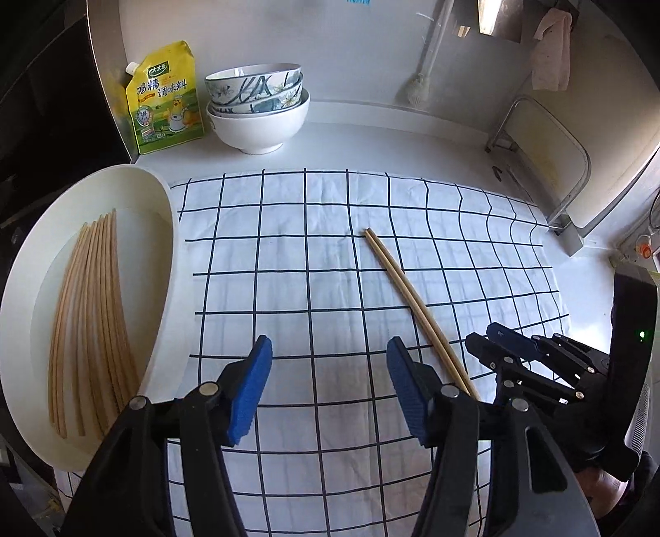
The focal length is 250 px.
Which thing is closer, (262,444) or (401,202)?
(262,444)

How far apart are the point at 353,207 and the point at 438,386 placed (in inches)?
8.75

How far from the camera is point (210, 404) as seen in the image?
0.067m

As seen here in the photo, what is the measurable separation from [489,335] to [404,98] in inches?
15.06

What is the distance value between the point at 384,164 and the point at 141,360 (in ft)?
1.200

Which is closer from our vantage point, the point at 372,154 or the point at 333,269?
the point at 333,269

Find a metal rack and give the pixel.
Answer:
[548, 174]

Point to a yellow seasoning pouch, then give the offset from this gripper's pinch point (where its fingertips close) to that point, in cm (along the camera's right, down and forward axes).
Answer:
(166, 98), offset (-25.0, -30.8, 12.4)

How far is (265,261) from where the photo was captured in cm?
23.0

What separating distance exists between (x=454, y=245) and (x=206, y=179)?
299 millimetres

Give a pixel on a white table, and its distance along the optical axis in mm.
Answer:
(371, 136), 359 mm

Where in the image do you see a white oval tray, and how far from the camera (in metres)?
(164,231), 0.208 metres

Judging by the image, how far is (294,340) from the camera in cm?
20.0

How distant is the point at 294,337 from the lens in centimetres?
20.1

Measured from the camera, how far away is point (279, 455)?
155mm

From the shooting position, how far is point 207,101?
29.3cm

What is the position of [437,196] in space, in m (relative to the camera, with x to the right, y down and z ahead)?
(0.128, -0.096, 0.270)

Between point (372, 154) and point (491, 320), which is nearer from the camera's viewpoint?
point (491, 320)

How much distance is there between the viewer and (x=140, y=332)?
161 mm

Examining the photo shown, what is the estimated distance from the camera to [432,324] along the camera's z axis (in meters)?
0.217

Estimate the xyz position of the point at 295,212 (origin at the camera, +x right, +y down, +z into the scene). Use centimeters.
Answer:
(-3.5, -6.8, 25.6)
